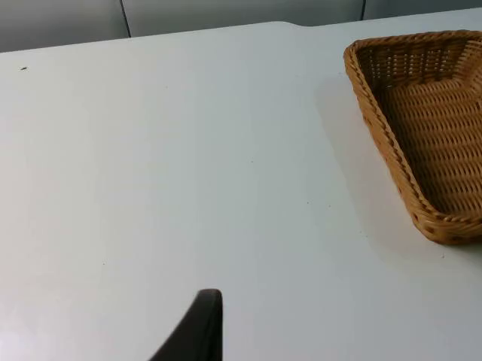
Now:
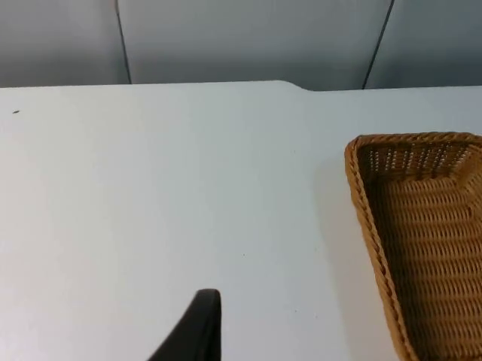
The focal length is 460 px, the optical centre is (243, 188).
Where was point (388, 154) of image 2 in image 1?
[389, 58]
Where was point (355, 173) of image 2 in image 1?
[356, 69]
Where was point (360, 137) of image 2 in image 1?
[357, 41]
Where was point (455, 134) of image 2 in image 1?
[452, 32]
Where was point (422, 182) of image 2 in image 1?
[427, 85]
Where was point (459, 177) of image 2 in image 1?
[463, 78]
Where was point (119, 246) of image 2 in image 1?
[127, 162]
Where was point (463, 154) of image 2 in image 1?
[464, 53]
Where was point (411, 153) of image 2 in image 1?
[411, 56]
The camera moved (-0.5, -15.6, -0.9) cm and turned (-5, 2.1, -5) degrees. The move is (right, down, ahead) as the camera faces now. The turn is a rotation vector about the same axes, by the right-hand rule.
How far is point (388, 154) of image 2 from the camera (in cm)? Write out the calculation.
In image 1: (389, 58)
Lens distortion: small
Corrected for the turn = (389, 58) rotated by (5, -2.1, 5) degrees = (387, 28)
Parallax in y = 28 - 154 = -126 px
Pixels from centre = 28 - 188 = -160 px
Depth = (focal length * move down - pixels from centre * move ahead) / parallax = (460 * (-15.6) - (-160) * (-0.9)) / (-126) = (-7176 - 144) / (-126) = -7320 / (-126) = 58.1 cm
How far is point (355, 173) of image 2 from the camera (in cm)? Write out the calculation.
In image 1: (356, 69)
Lens distortion: small
Corrected for the turn = (356, 69) rotated by (5, -2.1, 5) degrees = (353, 36)
Parallax in y = 36 - 173 = -137 px
Pixels from centre = 36 - 188 = -152 px
Depth = (focal length * move down - pixels from centre * move ahead) / parallax = (460 * (-15.6) - (-152) * (-0.9)) / (-137) = (-7176 - 136.8) / (-137) = -7312.8 / (-137) = 53.4 cm
